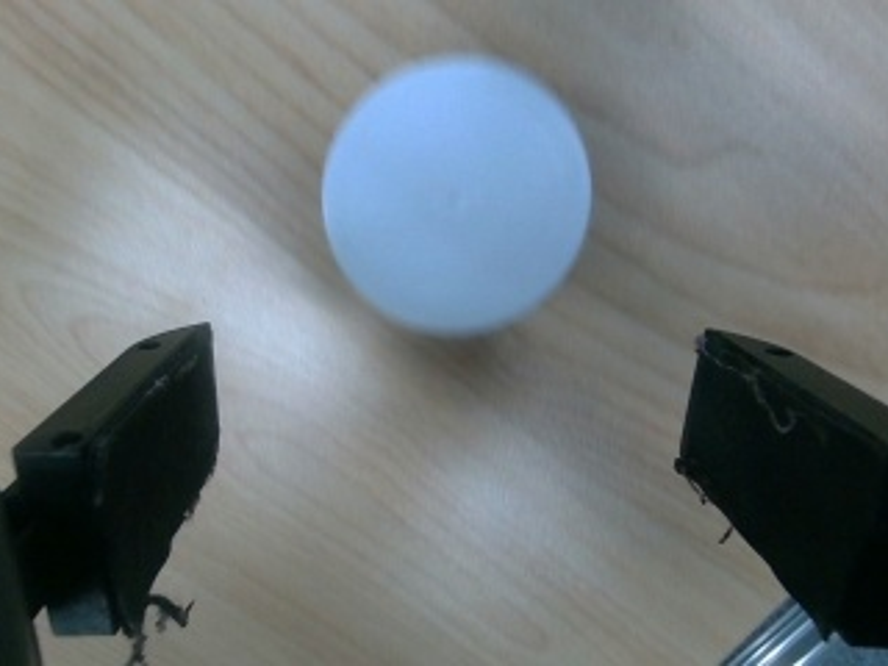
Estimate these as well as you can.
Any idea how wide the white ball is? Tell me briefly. Measured across, the white ball comes to 4.0 centimeters.
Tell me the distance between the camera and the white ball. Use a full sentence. From the lens, the white ball is about 9.0 centimeters away.
